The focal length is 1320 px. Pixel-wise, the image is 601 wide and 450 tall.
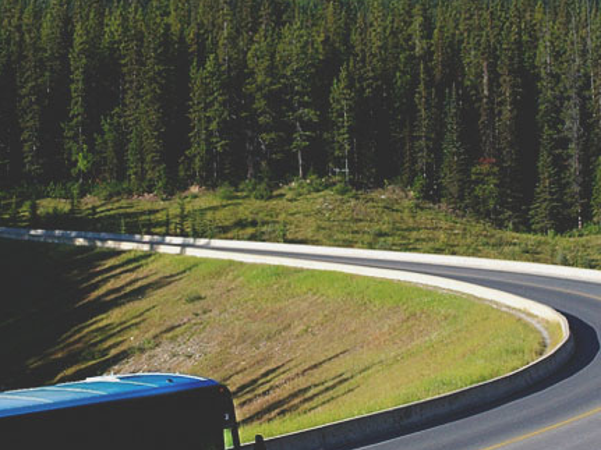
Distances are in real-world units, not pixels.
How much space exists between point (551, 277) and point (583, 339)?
19.2m

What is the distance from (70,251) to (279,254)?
50.6 feet

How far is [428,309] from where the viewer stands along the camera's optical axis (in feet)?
169

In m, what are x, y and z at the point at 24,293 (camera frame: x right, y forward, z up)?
(-15.49, 73.05, -3.81)

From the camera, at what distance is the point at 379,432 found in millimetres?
28186

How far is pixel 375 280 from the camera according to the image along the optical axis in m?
57.7

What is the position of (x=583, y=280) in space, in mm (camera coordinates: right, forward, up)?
(12368, 59344, -2454)

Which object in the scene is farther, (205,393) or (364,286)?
(364,286)

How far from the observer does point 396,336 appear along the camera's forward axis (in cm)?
4977

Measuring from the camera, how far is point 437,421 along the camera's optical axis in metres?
29.7

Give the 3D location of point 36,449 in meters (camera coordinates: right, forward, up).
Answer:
(-2.91, 14.36, -2.46)

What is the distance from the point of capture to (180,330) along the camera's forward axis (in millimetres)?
60359

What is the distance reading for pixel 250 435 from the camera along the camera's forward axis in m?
35.5

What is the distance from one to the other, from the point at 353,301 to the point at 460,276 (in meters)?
6.10

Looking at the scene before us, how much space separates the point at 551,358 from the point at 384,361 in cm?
1034

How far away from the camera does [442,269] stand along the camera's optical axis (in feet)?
206

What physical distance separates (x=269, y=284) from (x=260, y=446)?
42.3 meters

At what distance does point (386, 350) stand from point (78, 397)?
109 ft

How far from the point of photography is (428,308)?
170ft
